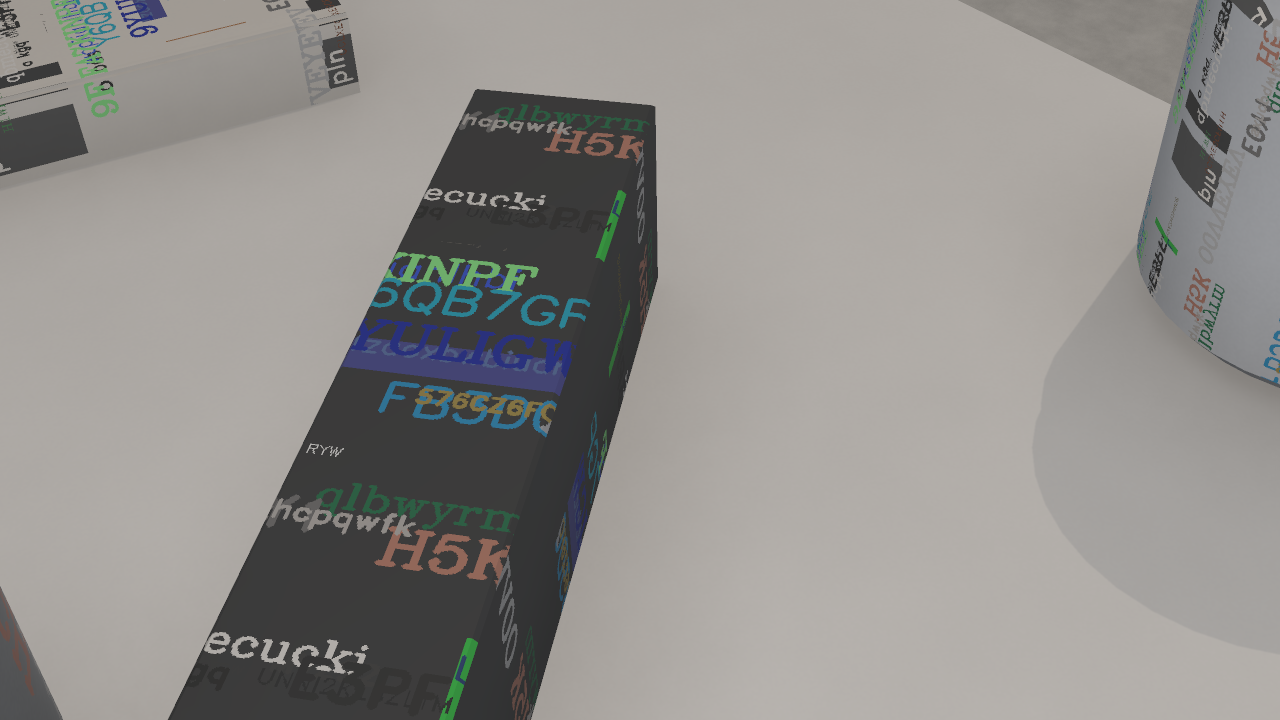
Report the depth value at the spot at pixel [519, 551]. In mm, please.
237 mm
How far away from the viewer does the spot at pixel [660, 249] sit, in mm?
354 mm
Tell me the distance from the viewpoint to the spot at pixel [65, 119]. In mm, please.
373 mm
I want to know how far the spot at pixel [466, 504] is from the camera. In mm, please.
235 mm
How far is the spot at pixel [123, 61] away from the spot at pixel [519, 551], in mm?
202 mm
